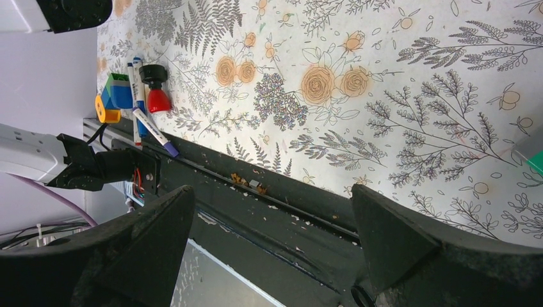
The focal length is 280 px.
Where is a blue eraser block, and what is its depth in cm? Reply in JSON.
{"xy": [121, 94], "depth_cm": 51.9}
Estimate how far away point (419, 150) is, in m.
0.238
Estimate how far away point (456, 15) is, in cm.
21.2
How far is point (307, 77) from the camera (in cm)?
30.0
